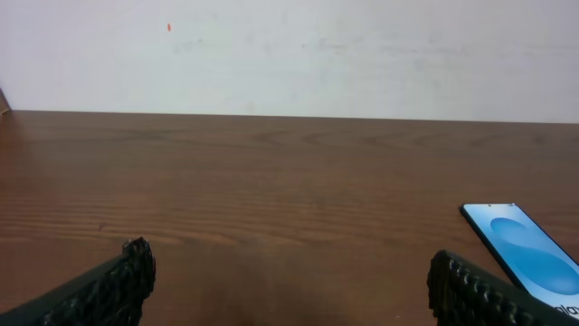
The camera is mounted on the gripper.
- How far is point (87, 294) from where the picture was taken?
- I'd say 6.9cm.
- Is point (388, 100) in excess of 100cm from the lens? Write 1 for yes and 0 for no.
- 0
- In this picture, how far from the camera is point (341, 53)?
- The camera is 55.2cm from point (341, 53).
- closest to cam between point (112, 32) and point (209, 185)?
- Looks like point (209, 185).
- Which has the larger distance to the camera, point (223, 122) or point (90, 157)?
- I think point (223, 122).
- how far is point (341, 53) from point (87, 294) in real life
- approx 55.6cm
